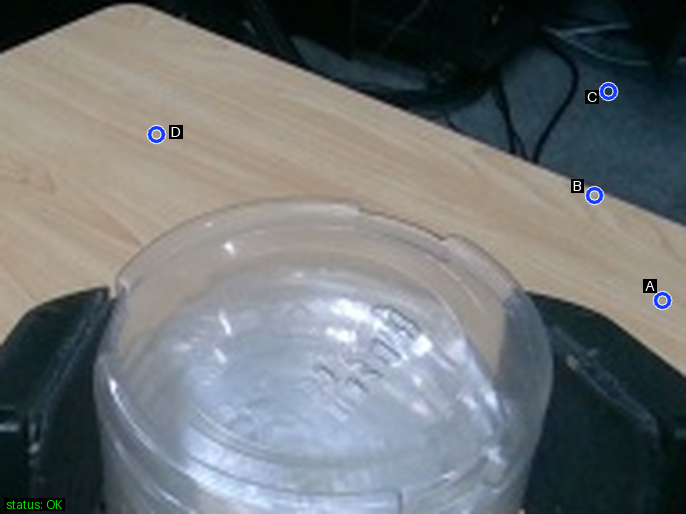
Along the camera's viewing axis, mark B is 17.6 inches out.
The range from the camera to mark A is 15.3 inches.
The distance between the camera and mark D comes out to 18.5 inches.
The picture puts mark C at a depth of 70.7 inches.
